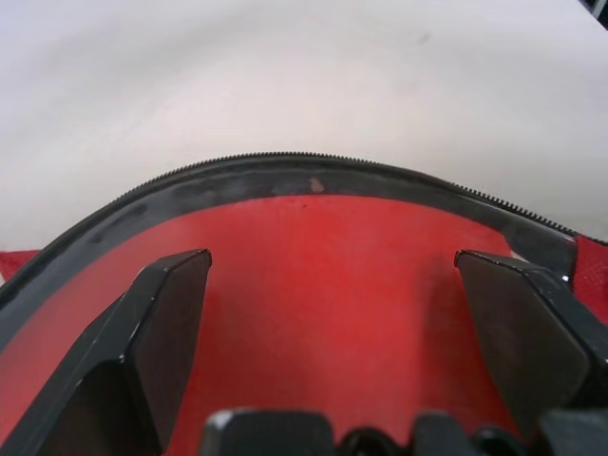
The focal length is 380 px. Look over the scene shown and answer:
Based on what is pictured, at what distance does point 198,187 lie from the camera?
0.14 meters

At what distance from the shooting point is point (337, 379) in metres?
0.10

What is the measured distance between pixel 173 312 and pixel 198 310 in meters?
0.01

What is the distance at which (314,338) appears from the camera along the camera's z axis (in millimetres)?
100

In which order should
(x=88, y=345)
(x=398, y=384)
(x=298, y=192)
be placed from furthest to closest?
1. (x=298, y=192)
2. (x=398, y=384)
3. (x=88, y=345)

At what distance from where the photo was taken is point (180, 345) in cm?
7.7

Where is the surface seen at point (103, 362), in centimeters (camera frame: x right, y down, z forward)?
(-3.2, 2.1, 5.7)

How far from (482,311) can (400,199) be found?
0.06m

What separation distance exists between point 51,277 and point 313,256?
84 mm

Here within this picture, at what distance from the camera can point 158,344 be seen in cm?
6.6

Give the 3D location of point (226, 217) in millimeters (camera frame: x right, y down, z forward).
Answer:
(-28, -3, 127)

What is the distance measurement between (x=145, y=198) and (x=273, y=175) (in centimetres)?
4.8

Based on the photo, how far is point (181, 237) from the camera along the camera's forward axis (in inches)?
4.81

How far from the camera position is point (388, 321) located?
10.2cm

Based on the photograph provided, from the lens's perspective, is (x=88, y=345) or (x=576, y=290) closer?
(x=88, y=345)

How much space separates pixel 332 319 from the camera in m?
0.10

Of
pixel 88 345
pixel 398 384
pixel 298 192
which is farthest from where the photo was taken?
pixel 298 192

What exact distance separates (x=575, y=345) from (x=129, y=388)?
7.3 centimetres

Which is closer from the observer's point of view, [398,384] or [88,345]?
[88,345]

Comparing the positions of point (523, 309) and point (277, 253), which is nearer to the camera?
point (523, 309)

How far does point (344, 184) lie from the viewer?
0.448 ft

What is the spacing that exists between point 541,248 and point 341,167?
2.79 inches

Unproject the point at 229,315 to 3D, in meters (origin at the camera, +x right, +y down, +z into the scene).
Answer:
(-0.022, 0.025, 0.103)
